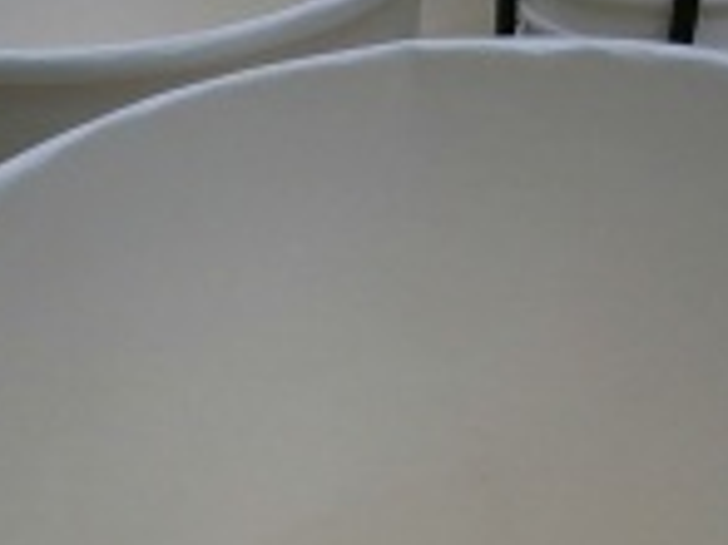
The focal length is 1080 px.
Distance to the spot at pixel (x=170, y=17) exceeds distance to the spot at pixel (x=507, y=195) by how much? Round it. approximately 4 in
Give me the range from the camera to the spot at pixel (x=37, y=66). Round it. approximately 5 in
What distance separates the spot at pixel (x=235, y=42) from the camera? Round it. approximately 5 in
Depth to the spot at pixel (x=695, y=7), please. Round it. approximately 11 in
